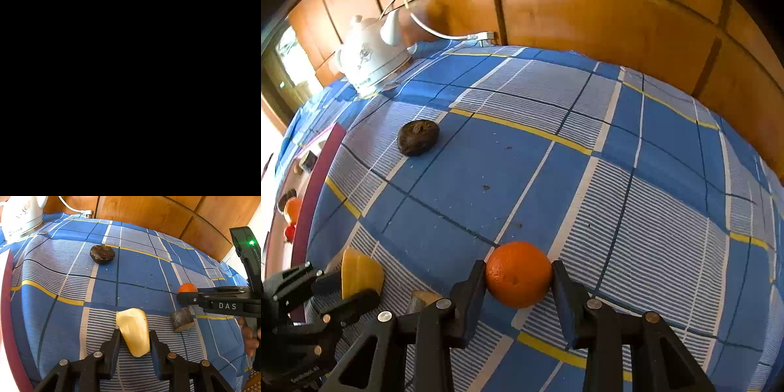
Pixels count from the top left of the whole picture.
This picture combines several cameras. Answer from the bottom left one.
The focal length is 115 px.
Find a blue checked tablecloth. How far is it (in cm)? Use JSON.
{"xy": [138, 270], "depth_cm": 20.2}
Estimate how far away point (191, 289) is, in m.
0.174
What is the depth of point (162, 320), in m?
0.155
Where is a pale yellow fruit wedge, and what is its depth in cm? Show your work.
Position in the image: (133, 331)
Opposite edges: (122, 336), (148, 329)
Span in pixels = sqrt((148 - 122)^2 + (336 - 329)^2) = 27 px
Real span ≈ 2.6 cm
Distance = focal length * real span / span in pixels = 115 * 2.6 / 27 = 11.1 cm
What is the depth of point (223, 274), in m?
0.421
